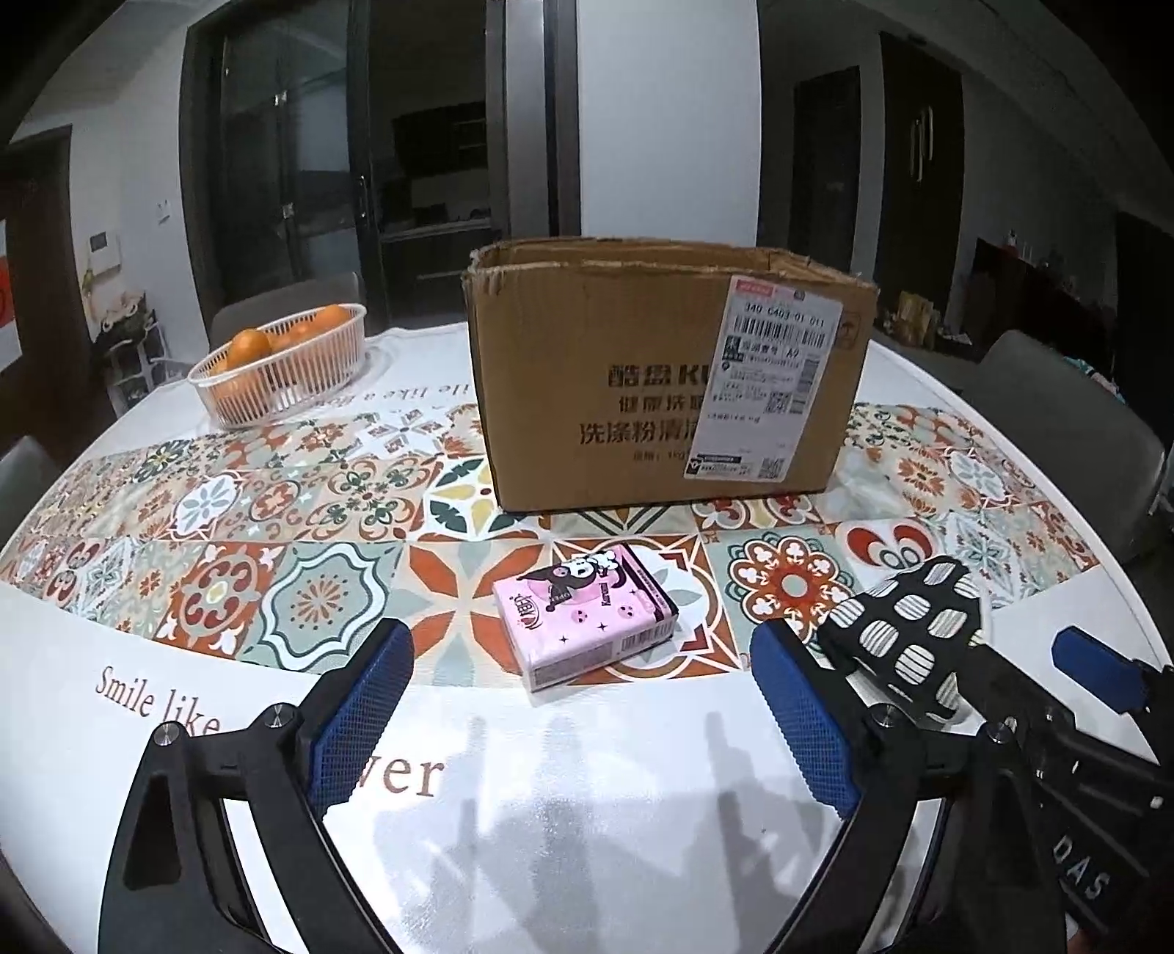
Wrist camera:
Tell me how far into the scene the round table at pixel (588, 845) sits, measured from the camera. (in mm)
Approx. 131 mm.
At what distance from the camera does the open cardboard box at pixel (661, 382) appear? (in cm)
Approx. 22.9 cm.
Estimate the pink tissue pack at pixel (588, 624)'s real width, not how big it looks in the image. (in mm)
Approx. 69 mm.
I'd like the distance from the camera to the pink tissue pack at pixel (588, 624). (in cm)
Approx. 18.1 cm.
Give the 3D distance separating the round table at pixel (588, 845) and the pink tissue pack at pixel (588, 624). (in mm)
Approx. 91 mm.
